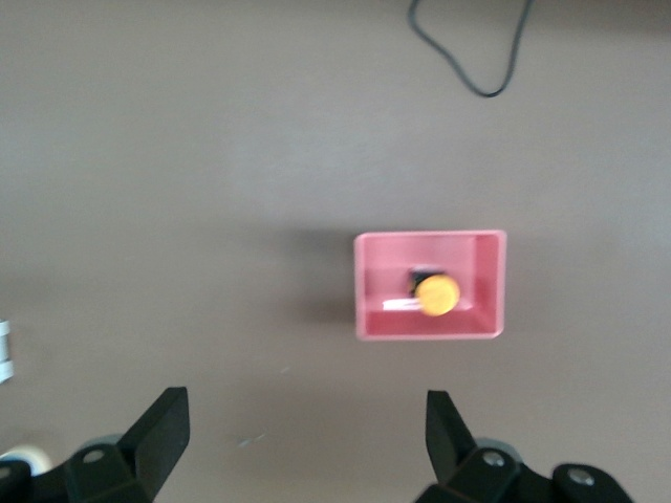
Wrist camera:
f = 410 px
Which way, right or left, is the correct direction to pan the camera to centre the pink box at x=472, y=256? right
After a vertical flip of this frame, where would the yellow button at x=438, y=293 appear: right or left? right
